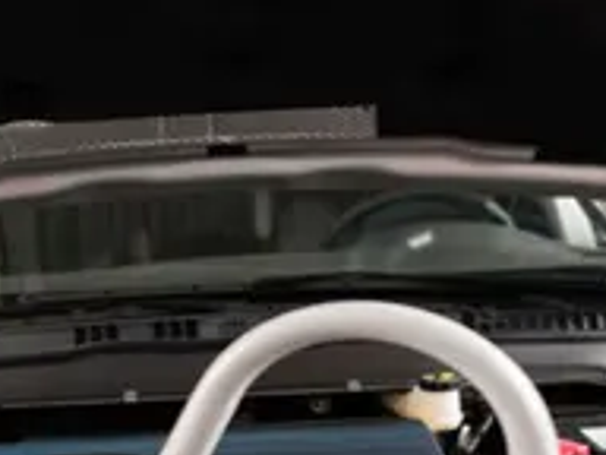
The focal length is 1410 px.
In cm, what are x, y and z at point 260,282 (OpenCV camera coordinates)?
(-6, 8, 209)

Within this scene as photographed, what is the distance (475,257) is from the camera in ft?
7.28

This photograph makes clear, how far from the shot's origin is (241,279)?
2.12m

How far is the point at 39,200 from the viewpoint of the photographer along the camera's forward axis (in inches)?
76.9

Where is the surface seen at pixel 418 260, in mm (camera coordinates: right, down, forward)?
(173, 52, 2205)

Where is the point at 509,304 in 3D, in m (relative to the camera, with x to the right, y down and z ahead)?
(0.29, 0.11, 2.08)

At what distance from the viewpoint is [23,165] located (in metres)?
1.90

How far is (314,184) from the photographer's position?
6.51ft

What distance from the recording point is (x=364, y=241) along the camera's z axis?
2218mm

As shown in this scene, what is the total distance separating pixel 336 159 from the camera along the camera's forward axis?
1.96 m

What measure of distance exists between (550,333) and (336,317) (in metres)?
1.13

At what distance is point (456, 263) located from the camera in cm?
220

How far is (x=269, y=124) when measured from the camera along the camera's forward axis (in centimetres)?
190
